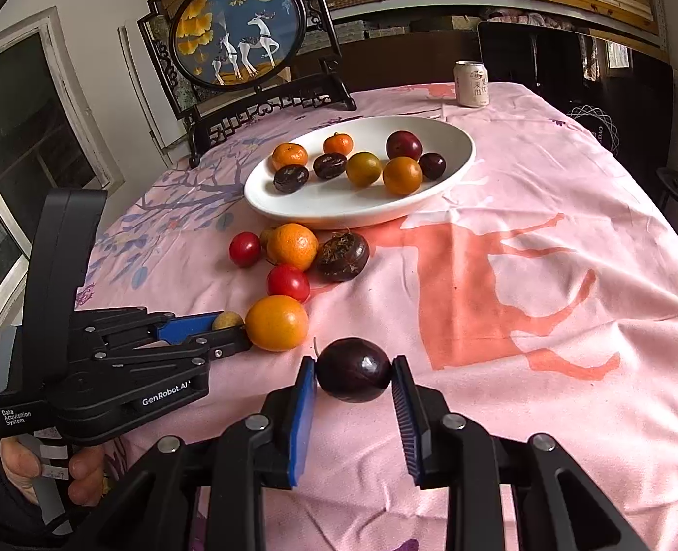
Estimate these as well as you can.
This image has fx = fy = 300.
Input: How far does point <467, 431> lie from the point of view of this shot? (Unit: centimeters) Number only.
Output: 6.6
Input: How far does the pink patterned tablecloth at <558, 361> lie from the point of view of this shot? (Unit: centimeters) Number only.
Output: 12.1
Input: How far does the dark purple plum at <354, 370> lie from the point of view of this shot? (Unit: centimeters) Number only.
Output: 10.9
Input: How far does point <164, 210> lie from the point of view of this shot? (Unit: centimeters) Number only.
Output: 45.9
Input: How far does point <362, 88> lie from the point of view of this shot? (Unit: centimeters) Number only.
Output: 114.9
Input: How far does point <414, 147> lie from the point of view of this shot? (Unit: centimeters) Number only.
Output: 29.6
